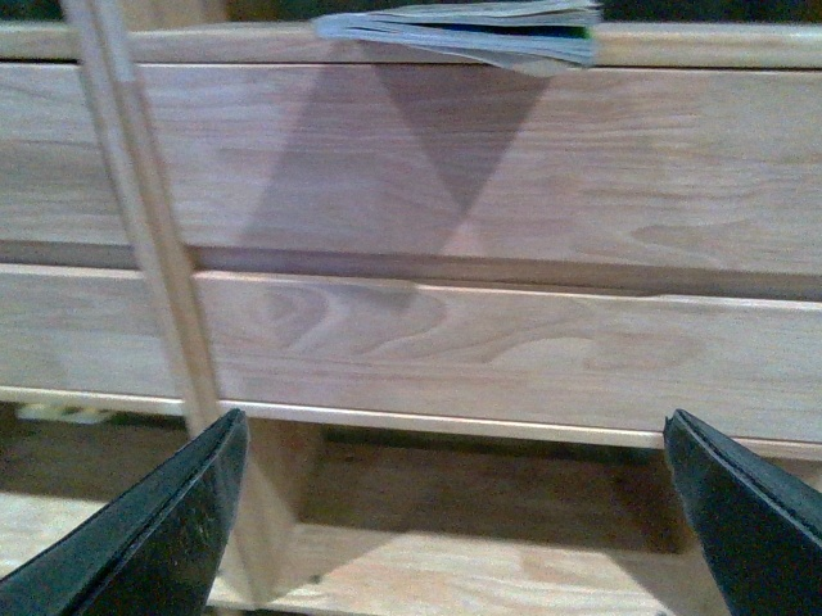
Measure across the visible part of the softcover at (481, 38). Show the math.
Actual span ≈ 16.0 cm
Edges: (325, 38), (594, 38)
Span in the image = 594 - 325 = 269 px
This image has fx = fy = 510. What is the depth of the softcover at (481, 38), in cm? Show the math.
Depth = focal length × actual span / span in the image = 510 × 16.0 / 269 = 30.3 cm
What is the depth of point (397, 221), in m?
0.385
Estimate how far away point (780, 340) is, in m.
0.406
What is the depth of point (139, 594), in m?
0.068
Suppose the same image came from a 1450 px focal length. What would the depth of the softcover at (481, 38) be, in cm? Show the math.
Depth = focal length × actual span / span in the image = 1450 × 16.0 / 269 = 86.2 cm
